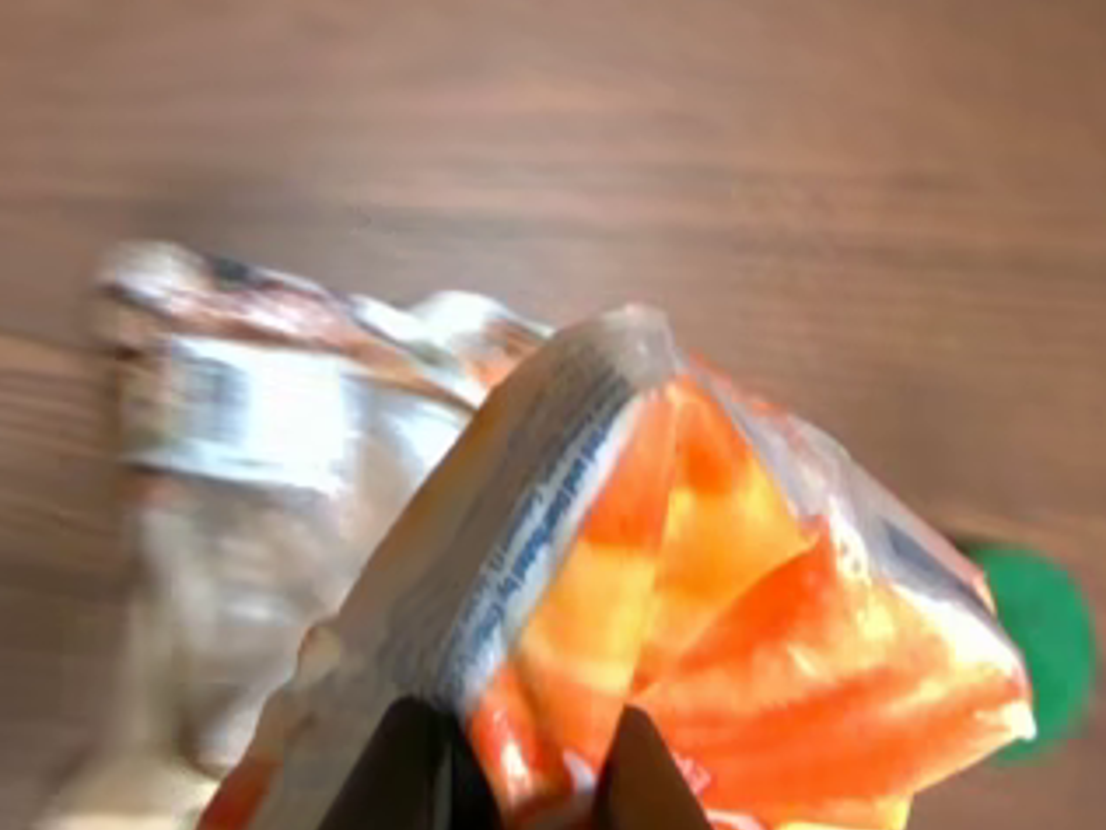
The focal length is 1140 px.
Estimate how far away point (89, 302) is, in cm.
36.4
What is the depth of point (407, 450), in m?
0.340
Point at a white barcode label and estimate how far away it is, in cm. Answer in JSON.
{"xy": [264, 400], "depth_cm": 33.0}
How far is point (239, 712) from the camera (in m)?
0.345
